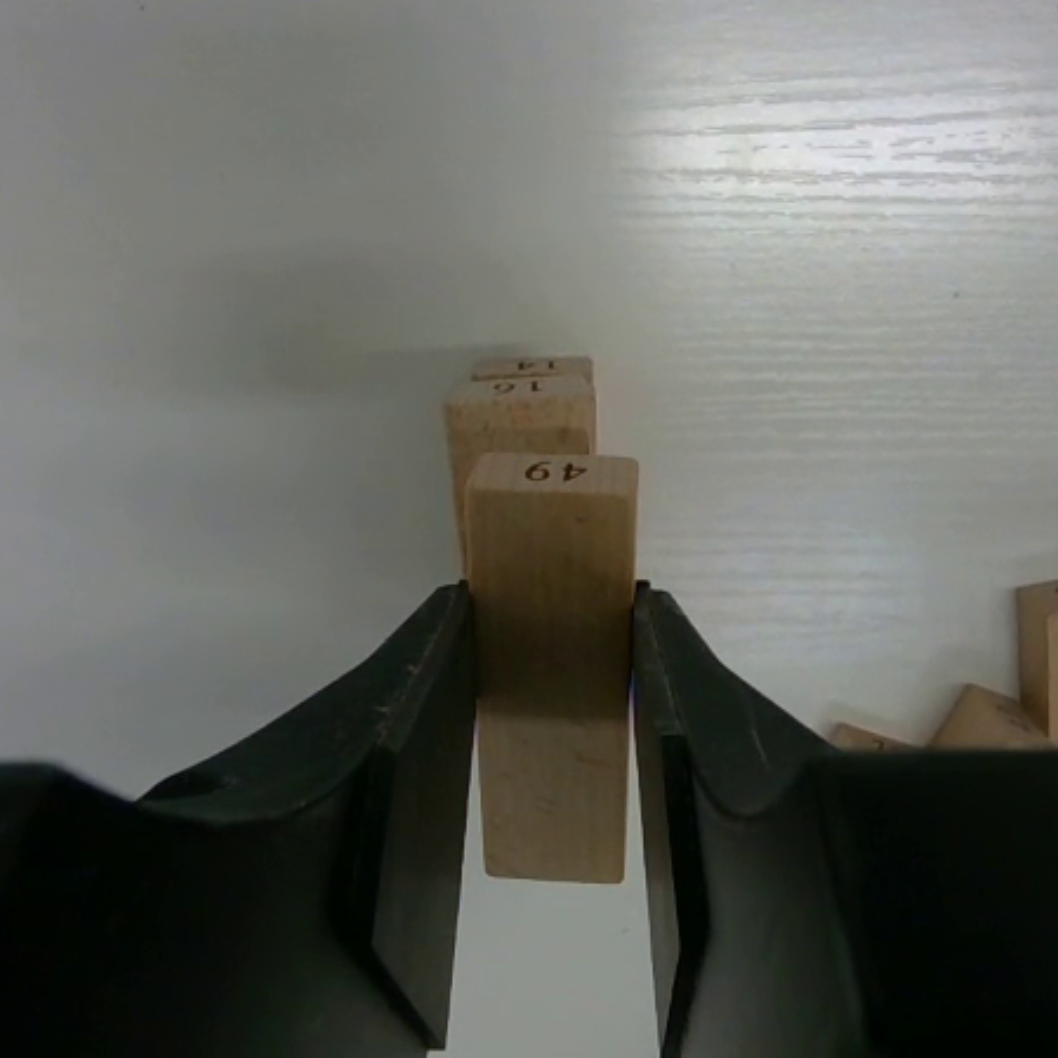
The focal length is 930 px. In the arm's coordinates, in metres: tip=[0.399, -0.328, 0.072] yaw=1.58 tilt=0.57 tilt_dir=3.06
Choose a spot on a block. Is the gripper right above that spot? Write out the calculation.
Block: at (552, 521)
Going straight down, the gripper lands at: (554, 608)
Gap right in the image: about 0.000 m
Gap up in the image: about 0.019 m
Image right, in the arm's axes = (cos(yaw), sin(yaw)) = (cos(1.58), sin(1.58)) = (-0.009, 1.000)
Image up, in the arm's axes = (-sin(yaw), cos(yaw)) = (-1.000, -0.009)
Move = gap right * image right + gap up * image up = 0.000 * (-0.009, 1.000) + 0.019 * (-1.000, -0.009) = (-0.019, 0.000) m
New position = tip + move = (0.399, -0.328) + (-0.019, 0.000) = (0.380, -0.328) m
Distance to move = sqrt((-0.019)^2 + 0.000^2) = 0.019 m
Lined up (within 0.02 m)? 0.019 < 0.02, so yes
